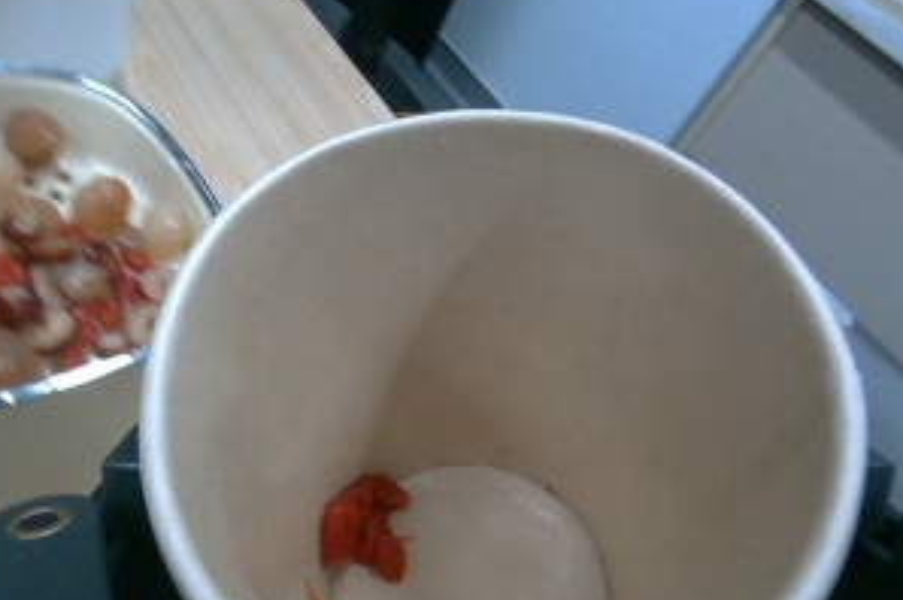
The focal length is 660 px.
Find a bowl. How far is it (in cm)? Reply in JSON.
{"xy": [486, 292], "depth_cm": 12.3}
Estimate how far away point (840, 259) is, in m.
1.225
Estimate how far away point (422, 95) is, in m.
1.779
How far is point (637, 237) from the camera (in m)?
0.095
